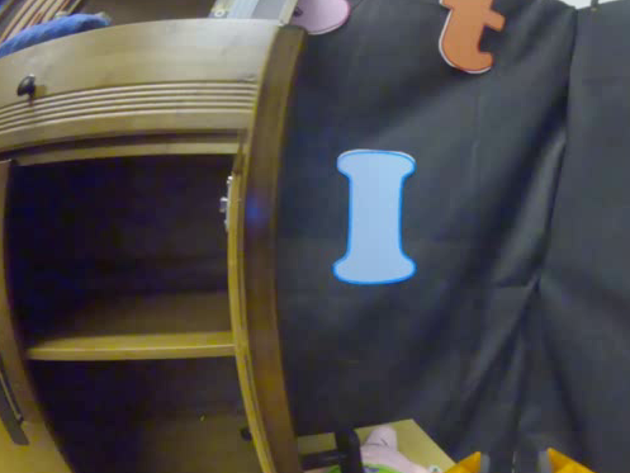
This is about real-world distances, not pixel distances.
Question: Say how far the spot at pixel column 467, row 292 is from the spot at pixel column 539, row 350.
Answer: around 287 mm

Question: Along the viewing direction, how far away is the spot at pixel column 394, row 50?
Answer: around 830 mm

Question: What's the distance from my viewpoint to the spot at pixel column 441, row 256?
Answer: around 881 mm

Question: Compare the depth of the spot at pixel column 211, row 185 and the spot at pixel column 539, row 350. Which is farther?
Answer: the spot at pixel column 539, row 350

Question: what depth is the spot at pixel column 467, row 292 at
Answer: around 900 mm

Question: In this picture, how far from the camera is the spot at pixel column 514, row 460?
Answer: around 964 mm

